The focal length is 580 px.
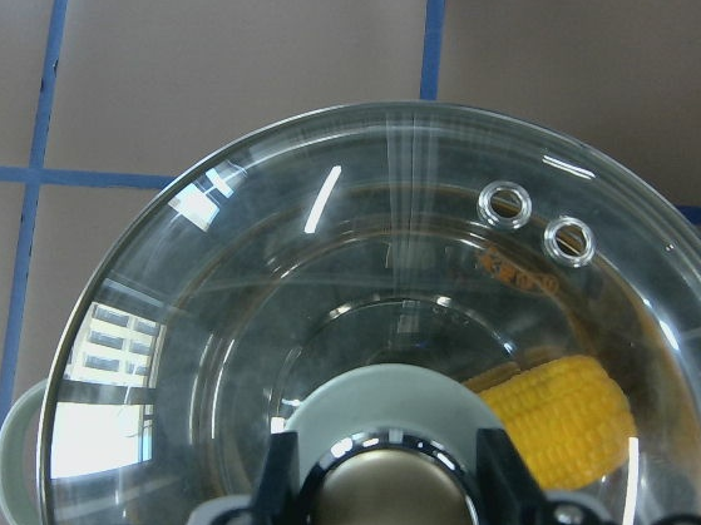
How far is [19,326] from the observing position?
0.358m

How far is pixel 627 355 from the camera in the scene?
24.0cm

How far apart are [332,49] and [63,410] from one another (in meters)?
0.248

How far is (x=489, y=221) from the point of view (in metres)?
0.247

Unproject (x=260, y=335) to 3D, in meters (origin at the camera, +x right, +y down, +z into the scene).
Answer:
(-0.044, 0.036, 0.286)

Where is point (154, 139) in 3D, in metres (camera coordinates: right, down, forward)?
(-0.122, -0.077, 0.358)

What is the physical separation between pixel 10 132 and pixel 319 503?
34.6 cm

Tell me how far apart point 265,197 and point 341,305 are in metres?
0.084

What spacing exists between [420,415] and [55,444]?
13.6 centimetres

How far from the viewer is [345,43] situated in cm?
34.9

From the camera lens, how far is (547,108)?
1.085 feet

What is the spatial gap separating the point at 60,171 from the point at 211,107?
0.345 ft

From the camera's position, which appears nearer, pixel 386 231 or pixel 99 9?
pixel 386 231

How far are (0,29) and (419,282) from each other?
32.8 centimetres

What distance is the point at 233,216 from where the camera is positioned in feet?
0.778

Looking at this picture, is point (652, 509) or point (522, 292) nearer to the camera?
point (652, 509)

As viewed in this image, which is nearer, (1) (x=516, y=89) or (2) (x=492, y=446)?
(2) (x=492, y=446)

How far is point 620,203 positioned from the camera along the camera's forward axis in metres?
0.208

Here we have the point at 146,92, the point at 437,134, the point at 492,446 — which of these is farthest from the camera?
the point at 146,92

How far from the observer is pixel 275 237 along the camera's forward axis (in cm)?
25.7

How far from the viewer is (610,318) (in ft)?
0.788

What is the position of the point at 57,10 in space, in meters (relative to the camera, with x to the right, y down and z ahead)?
(-0.194, -0.166, 0.375)

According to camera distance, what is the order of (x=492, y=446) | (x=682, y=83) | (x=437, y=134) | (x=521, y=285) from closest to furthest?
(x=492, y=446)
(x=437, y=134)
(x=521, y=285)
(x=682, y=83)
